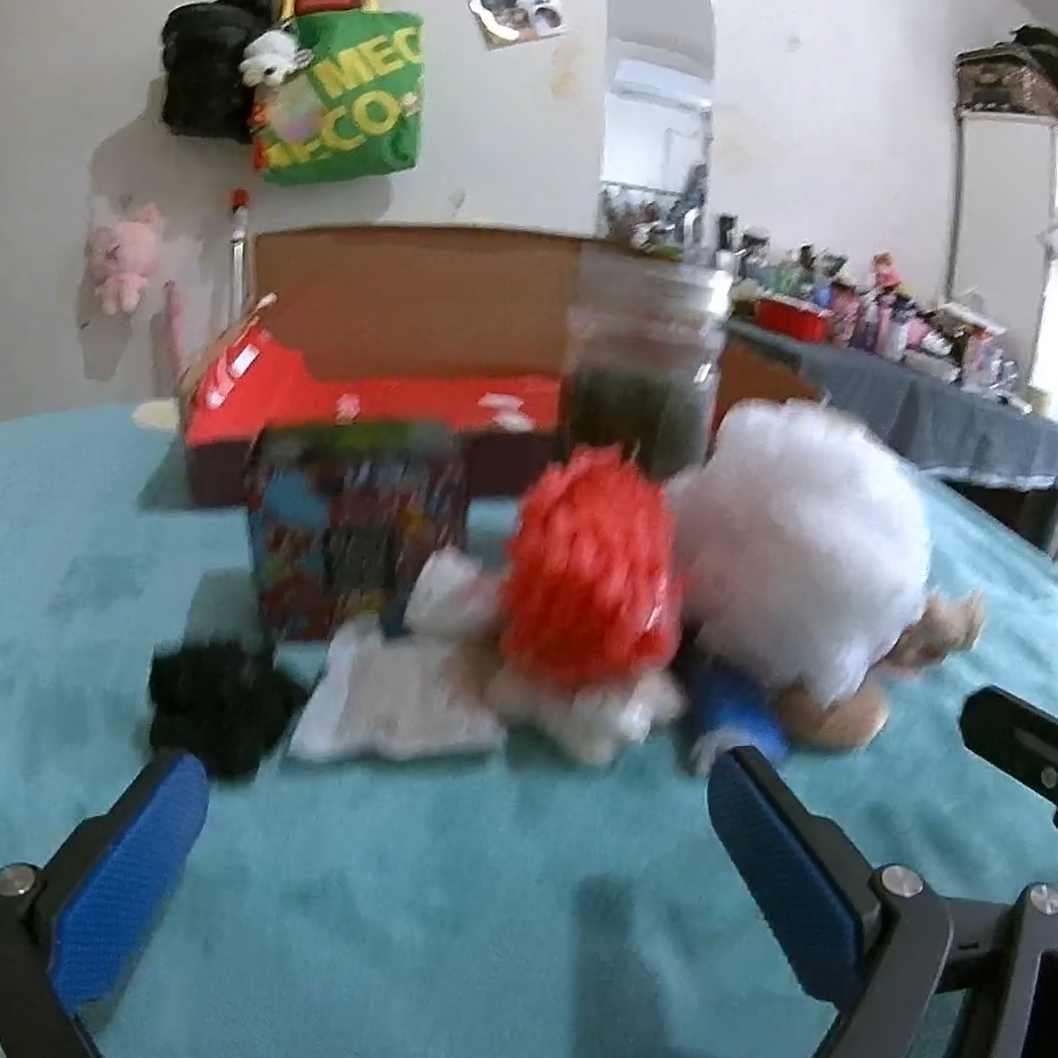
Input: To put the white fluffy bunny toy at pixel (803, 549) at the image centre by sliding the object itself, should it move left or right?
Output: left
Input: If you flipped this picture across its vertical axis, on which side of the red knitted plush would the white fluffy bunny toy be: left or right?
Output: left
